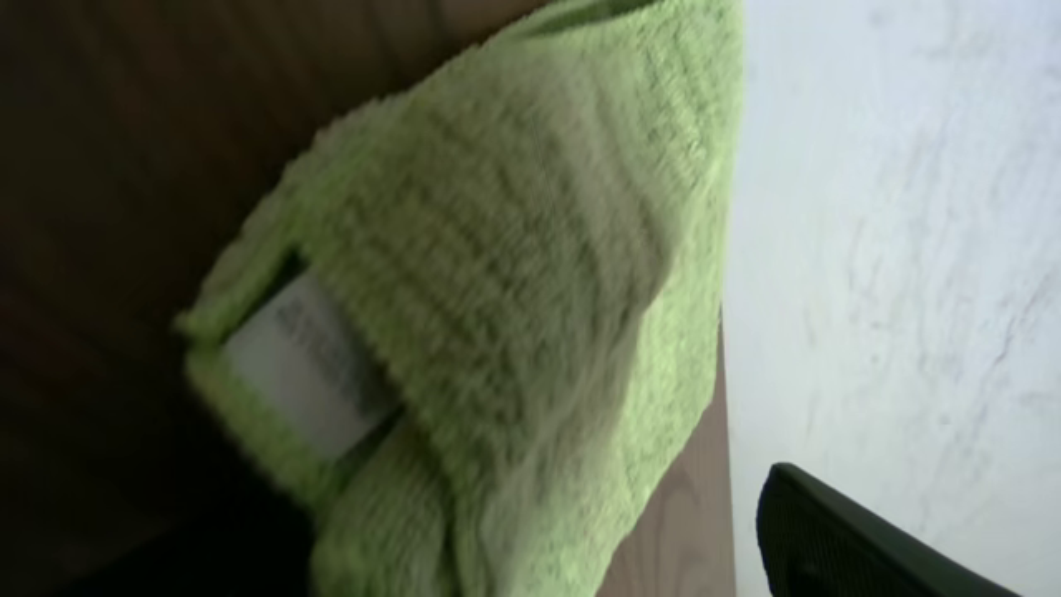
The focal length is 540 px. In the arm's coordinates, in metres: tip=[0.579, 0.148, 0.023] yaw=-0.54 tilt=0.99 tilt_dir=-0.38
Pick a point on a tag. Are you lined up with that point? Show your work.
Tag: pixel (295, 350)
Going straight down, the gripper lands at: (388, 426)
Offset right in the picture ≈ -0.032 m
Offset up in the picture ≈ 0.036 m
Picture right, in the arm's axes = (cos(yaw), sin(yaw)) = (cos(-0.54), sin(-0.54)) = (0.858, -0.514)
Picture up, in the arm's axes = (-sin(yaw), cos(yaw)) = (0.514, 0.858)
Move = offset right × picture right + offset up × picture up = -0.032 × (0.858, -0.514) + 0.036 × (0.514, 0.858) = (-0.009, 0.047) m
New position = tip + move = (0.579, 0.148) + (-0.009, 0.047) = (0.570, 0.195) m
Length of the move = √((-0.009)² + 0.047²) = 0.048 m
Lined up (within 0.02 m)? 0.048 ≥ 0.02, so no
